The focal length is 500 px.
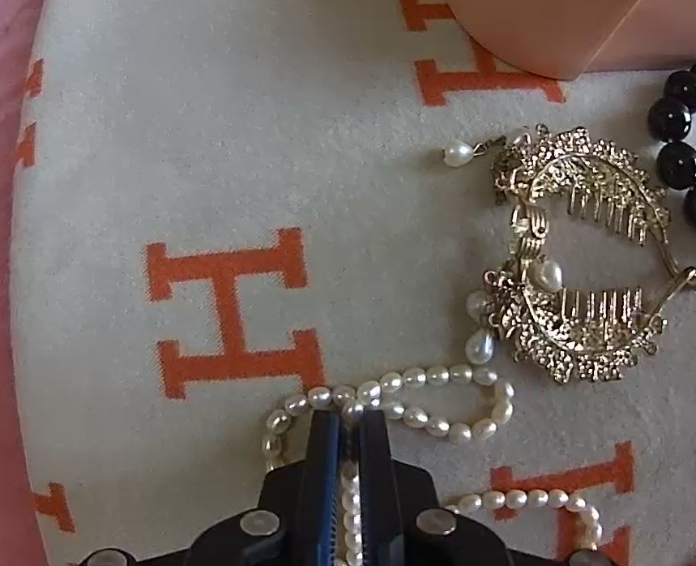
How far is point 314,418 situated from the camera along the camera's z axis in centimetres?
11.7

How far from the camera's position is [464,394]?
13.1cm

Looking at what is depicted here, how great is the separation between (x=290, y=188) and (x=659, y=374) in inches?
4.92

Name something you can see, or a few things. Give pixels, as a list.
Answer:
- long pearl necklace (429,408)

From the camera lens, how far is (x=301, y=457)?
0.431 ft

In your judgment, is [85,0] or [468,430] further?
[85,0]

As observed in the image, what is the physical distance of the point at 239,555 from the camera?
66 mm

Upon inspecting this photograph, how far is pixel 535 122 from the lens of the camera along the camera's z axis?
0.458 ft

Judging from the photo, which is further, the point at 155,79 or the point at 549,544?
the point at 155,79

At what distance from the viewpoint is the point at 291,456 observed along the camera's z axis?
0.433 ft

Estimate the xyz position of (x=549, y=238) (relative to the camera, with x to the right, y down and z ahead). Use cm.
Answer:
(5.8, -1.3, 13.6)

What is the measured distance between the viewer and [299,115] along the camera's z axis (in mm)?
142

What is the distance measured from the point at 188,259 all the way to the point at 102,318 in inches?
1.30

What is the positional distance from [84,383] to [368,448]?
0.091 meters

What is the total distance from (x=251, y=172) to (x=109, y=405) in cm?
8.1

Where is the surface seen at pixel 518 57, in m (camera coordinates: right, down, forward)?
(0.053, -0.070, 0.136)

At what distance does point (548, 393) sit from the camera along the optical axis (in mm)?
131
